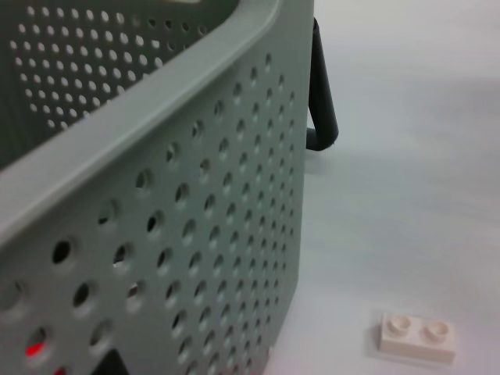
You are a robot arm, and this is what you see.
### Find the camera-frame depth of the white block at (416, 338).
The camera is separated from the white block at (416, 338) by 21.1 cm.

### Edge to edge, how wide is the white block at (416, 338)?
The real width of the white block at (416, 338) is roughly 1.8 cm.

